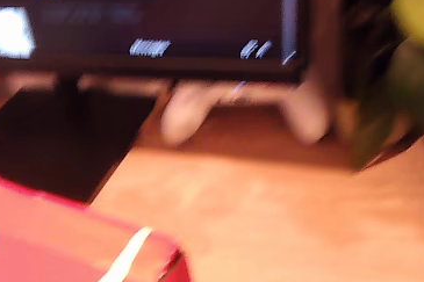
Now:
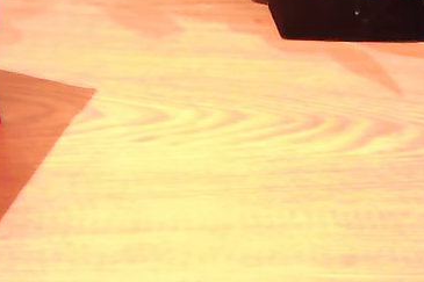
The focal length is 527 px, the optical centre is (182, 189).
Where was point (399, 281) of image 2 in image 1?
out of view
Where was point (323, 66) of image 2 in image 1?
out of view
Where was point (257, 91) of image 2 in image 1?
out of view
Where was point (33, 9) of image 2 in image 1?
[221, 209]
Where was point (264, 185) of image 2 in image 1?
out of view
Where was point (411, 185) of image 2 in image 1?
out of view
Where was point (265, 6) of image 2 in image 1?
out of view
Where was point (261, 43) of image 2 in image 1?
out of view
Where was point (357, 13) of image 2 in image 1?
out of view
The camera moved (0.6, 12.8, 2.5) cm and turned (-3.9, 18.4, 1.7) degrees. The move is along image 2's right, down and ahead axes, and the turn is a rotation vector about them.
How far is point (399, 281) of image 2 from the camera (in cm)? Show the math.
Match in image 1: out of view, so can't triangulate
Depth by eye ≈ 23.9 cm
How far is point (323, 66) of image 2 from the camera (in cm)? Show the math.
Match in image 1: out of view, so can't triangulate
Depth by eye ≈ 37.1 cm
